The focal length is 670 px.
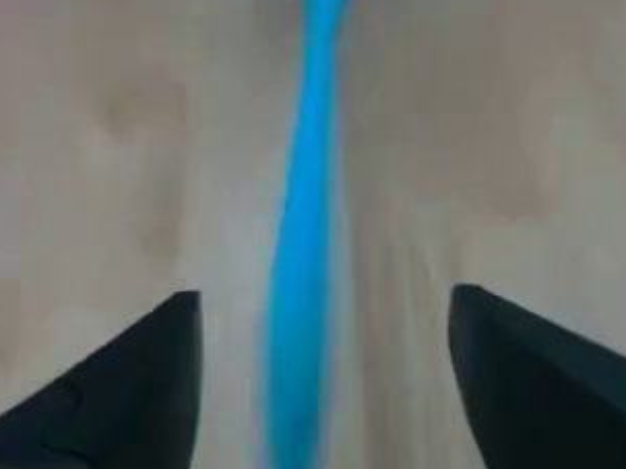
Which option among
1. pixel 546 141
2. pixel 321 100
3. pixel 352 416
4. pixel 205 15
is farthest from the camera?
pixel 205 15

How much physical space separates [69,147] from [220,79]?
52 mm

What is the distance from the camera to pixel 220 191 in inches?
7.12

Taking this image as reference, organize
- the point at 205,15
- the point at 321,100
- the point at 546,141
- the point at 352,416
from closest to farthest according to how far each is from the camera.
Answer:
1. the point at 352,416
2. the point at 546,141
3. the point at 321,100
4. the point at 205,15

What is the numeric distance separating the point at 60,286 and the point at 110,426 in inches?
4.81

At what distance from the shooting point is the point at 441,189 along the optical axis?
16.7cm

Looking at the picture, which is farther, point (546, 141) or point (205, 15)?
point (205, 15)

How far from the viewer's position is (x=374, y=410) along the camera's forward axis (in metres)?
0.144

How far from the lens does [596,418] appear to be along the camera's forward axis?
71mm

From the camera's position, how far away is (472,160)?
0.170 meters

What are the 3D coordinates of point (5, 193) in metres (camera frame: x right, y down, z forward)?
(-0.095, -0.013, 0.197)

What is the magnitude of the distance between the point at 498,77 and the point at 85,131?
123 mm

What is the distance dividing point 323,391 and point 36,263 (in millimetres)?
90

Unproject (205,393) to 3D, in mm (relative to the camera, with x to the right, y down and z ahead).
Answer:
(-25, 36, 153)

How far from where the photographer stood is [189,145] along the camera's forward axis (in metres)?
0.192

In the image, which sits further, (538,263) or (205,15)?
(205,15)

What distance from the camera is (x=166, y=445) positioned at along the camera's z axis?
82 mm

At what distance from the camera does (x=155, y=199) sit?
7.25 inches

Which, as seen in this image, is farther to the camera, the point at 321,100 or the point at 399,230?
the point at 321,100

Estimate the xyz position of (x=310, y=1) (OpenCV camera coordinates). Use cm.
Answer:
(-0.1, -7.4, 20.9)

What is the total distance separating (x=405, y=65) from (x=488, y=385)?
0.118 m

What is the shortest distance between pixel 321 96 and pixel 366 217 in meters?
0.043

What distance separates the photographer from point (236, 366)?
15.5 cm
